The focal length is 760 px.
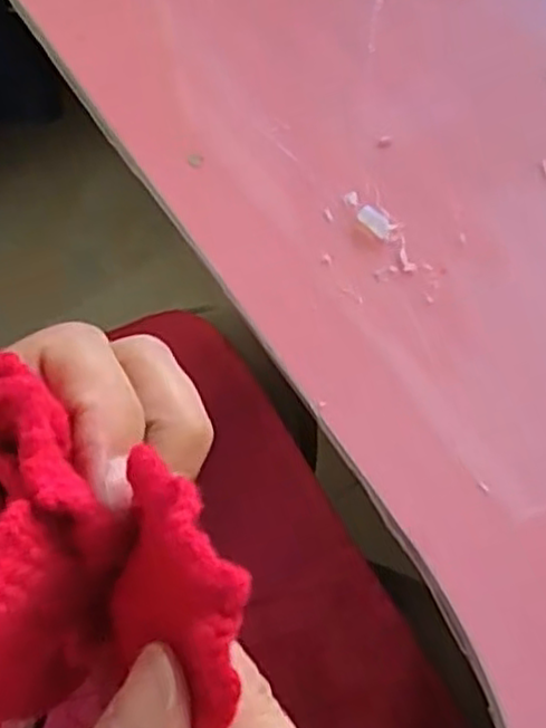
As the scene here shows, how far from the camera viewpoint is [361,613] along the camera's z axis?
0.511 meters

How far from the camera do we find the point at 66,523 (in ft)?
0.500

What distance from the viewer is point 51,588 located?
0.152 meters

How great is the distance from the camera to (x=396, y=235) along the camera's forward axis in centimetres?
28.7

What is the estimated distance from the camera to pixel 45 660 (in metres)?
0.152

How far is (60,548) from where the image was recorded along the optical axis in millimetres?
153

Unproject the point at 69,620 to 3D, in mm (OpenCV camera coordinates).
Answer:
(-40, 50, 155)

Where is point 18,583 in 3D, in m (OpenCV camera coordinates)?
(-0.046, 0.039, 0.142)

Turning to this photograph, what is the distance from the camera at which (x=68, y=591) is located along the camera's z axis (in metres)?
0.155

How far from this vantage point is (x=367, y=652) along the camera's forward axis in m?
0.506

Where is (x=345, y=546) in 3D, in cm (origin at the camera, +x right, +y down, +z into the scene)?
(5.0, 12.2, 52.0)

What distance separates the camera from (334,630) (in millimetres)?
514
